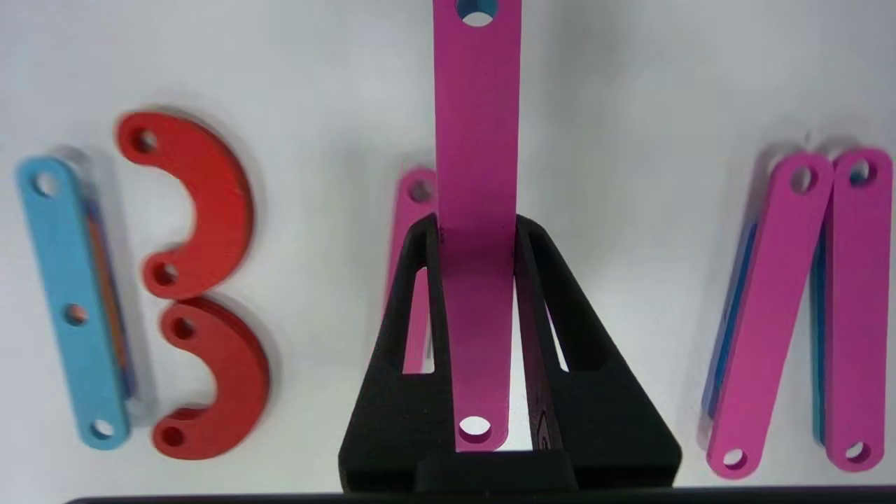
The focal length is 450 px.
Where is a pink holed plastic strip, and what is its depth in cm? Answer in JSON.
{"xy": [477, 51], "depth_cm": 10.4}
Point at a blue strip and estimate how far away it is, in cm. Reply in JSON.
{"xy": [54, 212], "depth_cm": 16.5}
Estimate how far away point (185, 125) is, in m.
0.161
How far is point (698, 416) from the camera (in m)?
0.189
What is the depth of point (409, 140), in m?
0.168
